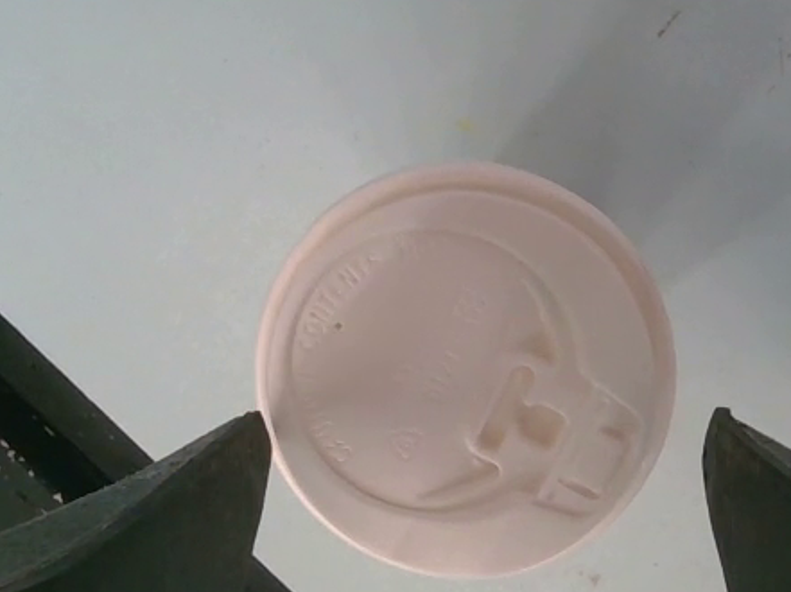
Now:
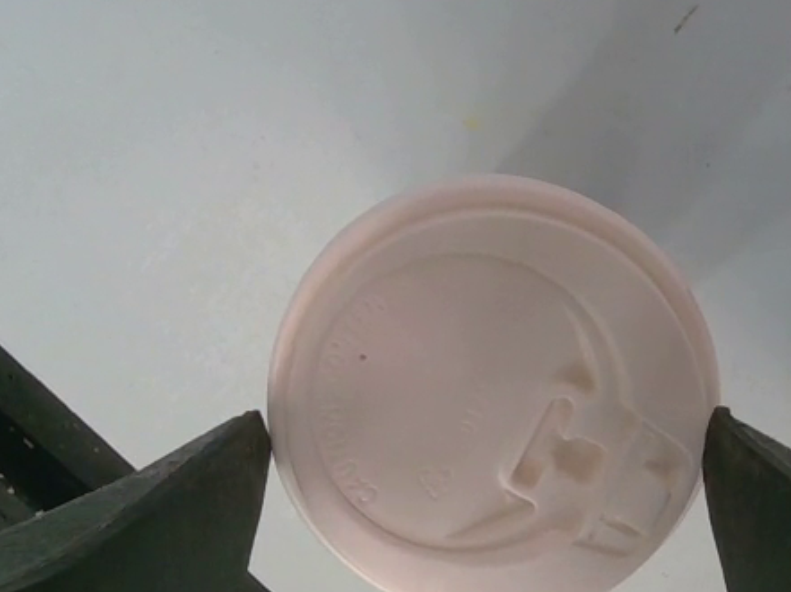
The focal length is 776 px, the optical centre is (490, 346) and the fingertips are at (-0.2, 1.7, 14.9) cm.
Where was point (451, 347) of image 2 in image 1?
[421, 318]
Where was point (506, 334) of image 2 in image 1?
[471, 306]
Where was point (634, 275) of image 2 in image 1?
[592, 252]
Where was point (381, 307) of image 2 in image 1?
[355, 279]
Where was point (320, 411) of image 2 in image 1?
[298, 376]
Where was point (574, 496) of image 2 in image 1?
[536, 459]
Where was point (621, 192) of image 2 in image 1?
[605, 186]
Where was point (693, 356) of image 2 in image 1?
[644, 325]
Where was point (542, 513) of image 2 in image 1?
[506, 476]
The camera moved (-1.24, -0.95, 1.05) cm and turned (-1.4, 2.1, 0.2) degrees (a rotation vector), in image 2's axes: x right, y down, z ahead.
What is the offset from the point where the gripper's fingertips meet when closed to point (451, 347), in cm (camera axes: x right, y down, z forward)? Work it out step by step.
In image 1: (421, 318)
Lens distortion: small
Without the rotation = (421, 318) rotated by (1.4, -2.1, -0.2) degrees = (392, 299)
Disparity in x = 392 - 451 = -59 px
Pixels from centre = 392 - 490 = -98 px
Depth = (focal length * move right - pixels from centre * move ahead) / disparity = (776 * (-1.24) - (-98) * 1.05) / (-59) = (-962.24 - (-102.9)) / (-59) = -859.34 / (-59) = 14.6 cm
Right of the camera = (x - centre x) * depth / focal length = (451 - 490) * 14.6 / 776 = -0.7 cm
Down from the camera = (y - centre y) * depth / focal length = (347 - 346) * 14.6 / 776 = 0.0 cm
From the fingertips = (right, down, depth) - fingertips = (-0.7, 0.0, 14.6) - (-0.2, 1.7, 14.9) = (-0.5, -1.7, -0.3) cm
Would the fingertips close on that exact spot? maybe
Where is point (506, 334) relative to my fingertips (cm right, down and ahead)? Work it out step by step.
In image 1: (471, 306)
Lens distortion: small
Without the rotation = (471, 306) rotated by (1.4, -2.1, -0.2) degrees = (442, 287)
Disparity in x = 442 - 506 = -64 px
Pixels from centre = 442 - 490 = -48 px
Depth = (focal length * move right - pixels from centre * move ahead) / disparity = (776 * (-1.24) - (-48) * 1.05) / (-64) = (-962.24 - (-50.4)) / (-64) = -911.84 / (-64) = 14.2 cm
Right of the camera = (x - centre x) * depth / focal length = (506 - 490) * 14.2 / 776 = 0.3 cm
Down from the camera = (y - centre y) * depth / focal length = (334 - 346) * 14.2 / 776 = -0.2 cm
From the fingertips = (right, down, depth) - fingertips = (0.3, -0.2, 14.2) - (-0.2, 1.7, 14.9) = (0.5, -1.9, -0.7) cm
Would the fingertips close on that exact spot? maybe
